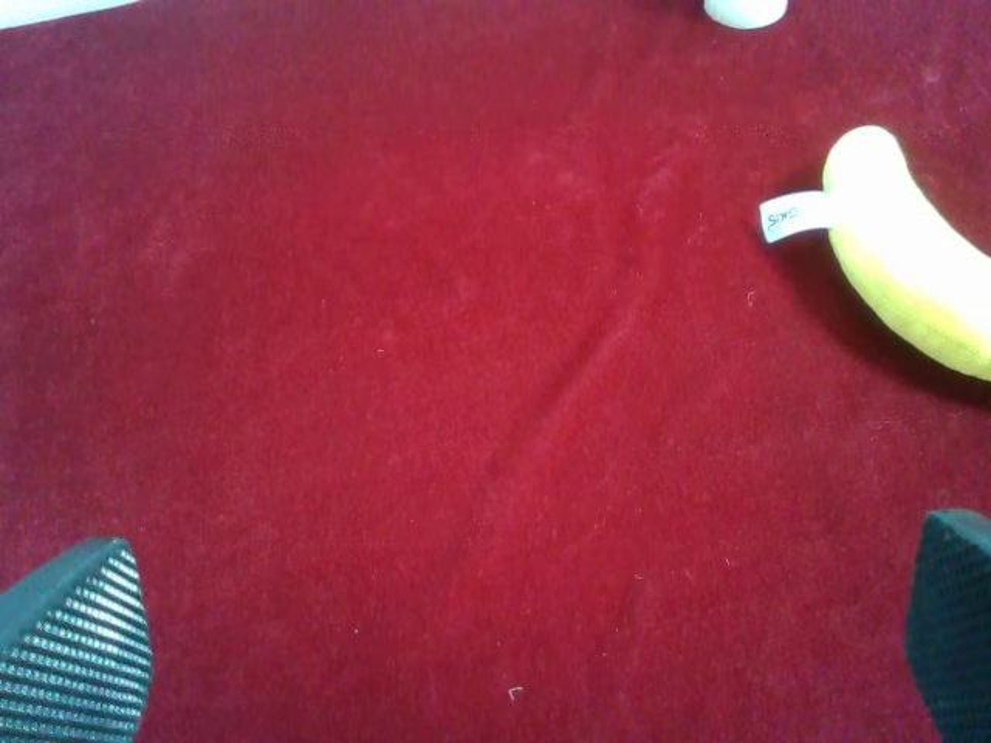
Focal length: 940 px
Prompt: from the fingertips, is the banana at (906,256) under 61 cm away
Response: Yes

